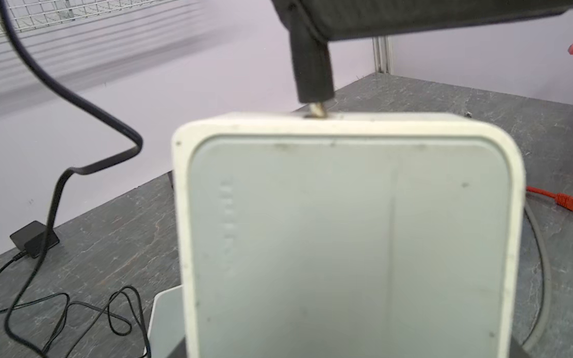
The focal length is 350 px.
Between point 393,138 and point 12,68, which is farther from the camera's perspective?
point 12,68

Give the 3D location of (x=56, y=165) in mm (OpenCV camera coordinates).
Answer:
(-348, -24, 602)

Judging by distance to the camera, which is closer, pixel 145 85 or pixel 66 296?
pixel 66 296

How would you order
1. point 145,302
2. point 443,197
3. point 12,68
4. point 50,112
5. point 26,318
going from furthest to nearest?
point 50,112 → point 12,68 → point 26,318 → point 145,302 → point 443,197

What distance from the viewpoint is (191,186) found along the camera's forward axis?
0.233ft

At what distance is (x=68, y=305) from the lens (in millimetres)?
446

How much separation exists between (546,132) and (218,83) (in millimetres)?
585

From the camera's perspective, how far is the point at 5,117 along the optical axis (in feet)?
1.821

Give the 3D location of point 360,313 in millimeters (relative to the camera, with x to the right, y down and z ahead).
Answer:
(15, 25, 71)

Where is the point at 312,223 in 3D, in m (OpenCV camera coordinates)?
(0.006, 0.008, 0.070)

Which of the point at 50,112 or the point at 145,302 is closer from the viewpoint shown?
the point at 145,302

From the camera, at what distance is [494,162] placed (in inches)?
2.40

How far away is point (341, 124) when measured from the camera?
66 millimetres

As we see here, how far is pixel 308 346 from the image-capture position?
0.074 m

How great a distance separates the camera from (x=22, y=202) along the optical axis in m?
0.592

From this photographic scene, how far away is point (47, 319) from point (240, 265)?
1.499ft

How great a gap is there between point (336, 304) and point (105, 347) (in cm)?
38.1

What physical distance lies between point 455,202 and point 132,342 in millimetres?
387

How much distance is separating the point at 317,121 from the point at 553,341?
0.309m

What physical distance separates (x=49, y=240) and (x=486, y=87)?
0.796 metres

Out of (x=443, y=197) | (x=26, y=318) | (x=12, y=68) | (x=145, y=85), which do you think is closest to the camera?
(x=443, y=197)

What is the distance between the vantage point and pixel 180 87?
66.8 centimetres

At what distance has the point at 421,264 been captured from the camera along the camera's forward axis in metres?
0.067
